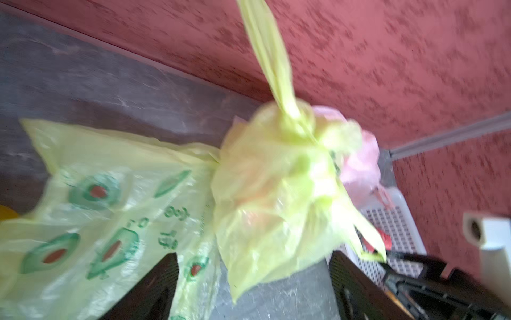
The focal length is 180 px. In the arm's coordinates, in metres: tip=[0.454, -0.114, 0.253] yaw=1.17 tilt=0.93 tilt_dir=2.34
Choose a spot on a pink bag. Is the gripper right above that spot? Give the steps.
Pink bag: pixel (361, 175)
Where the gripper would land: (187, 242)
Error right in the image ≈ 0.243 m
Error up in the image ≈ 0.095 m
Image right, in the arm's axes = (cos(yaw), sin(yaw)) = (cos(1.17), sin(1.17)) = (0.390, 0.921)
Image up, in the arm's axes = (-sin(yaw), cos(yaw)) = (-0.921, 0.390)
Move = error right · image right + error up · image up = 0.243 · (0.390, 0.921) + 0.095 · (-0.921, 0.390) = (0.007, 0.261) m
New position = tip + move = (0.454, -0.114) + (0.007, 0.261) = (0.461, 0.147) m
Length of the move = √(0.007² + 0.261²) = 0.261 m
Lined up (within 0.02 m)? 0.261 ≥ 0.02, so no
